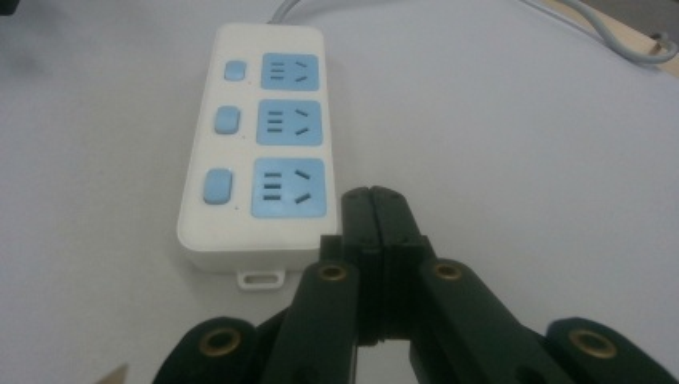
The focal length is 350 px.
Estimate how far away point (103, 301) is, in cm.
15.7
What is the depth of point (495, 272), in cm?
18.6
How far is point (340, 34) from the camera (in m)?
0.283
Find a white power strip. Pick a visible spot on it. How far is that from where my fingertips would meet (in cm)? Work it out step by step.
Where the fingertips would meet: at (366, 218), depth ~ 11.2 cm
White power strip: at (258, 213), depth ~ 15.7 cm
Ahead = object depth - fingertip depth = 15.7 - 11.2 = 4.5 cm
Right of the fingertips ~ -4.5 cm
Down from the fingertips ~ 0.1 cm
Total distance = sqrt(ahead**2 + right**2 + down**2) = sqrt(4.5**2 + (-4.5)**2 + 0.1**2) = 6.4 cm
